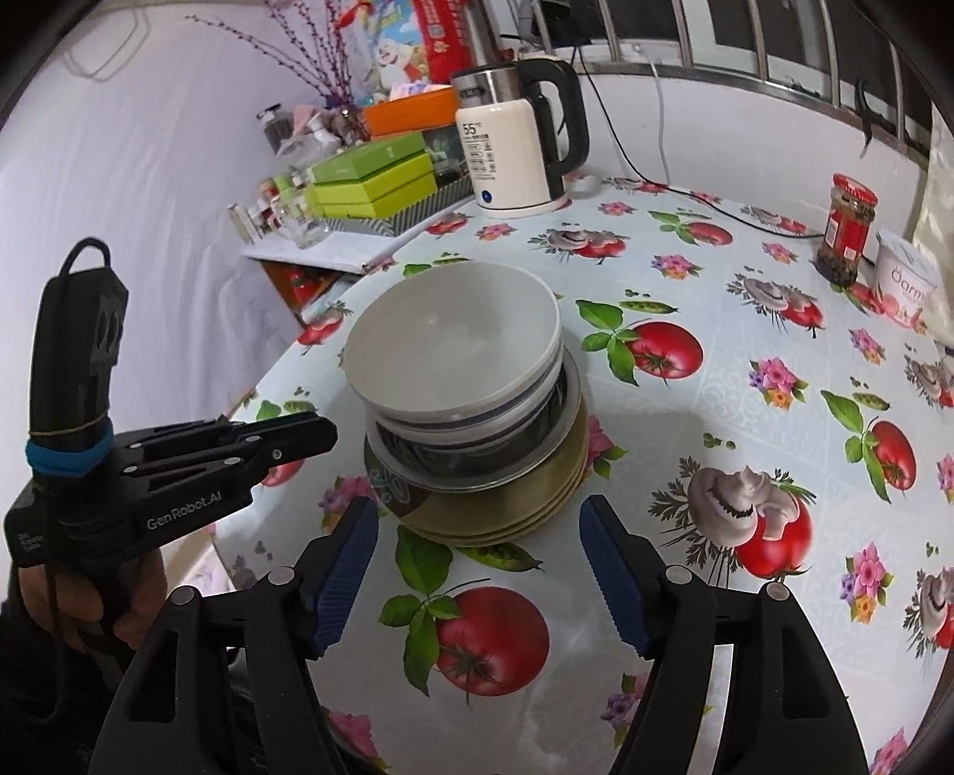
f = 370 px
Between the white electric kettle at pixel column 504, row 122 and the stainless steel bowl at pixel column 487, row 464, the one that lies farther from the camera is the white electric kettle.
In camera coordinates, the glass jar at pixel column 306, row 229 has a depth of 66.8 cm.
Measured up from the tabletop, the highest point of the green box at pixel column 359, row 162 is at 14.9 cm.
